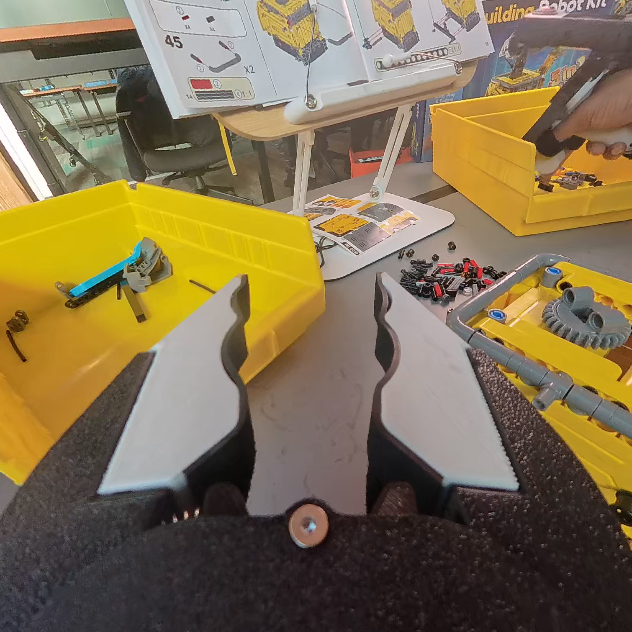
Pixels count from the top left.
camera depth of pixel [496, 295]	15.7 centimetres
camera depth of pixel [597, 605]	4.8 centimetres
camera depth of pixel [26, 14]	250.3 centimetres
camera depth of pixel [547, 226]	37.9 centimetres
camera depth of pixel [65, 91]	373.6 centimetres
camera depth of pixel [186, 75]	23.1 centimetres
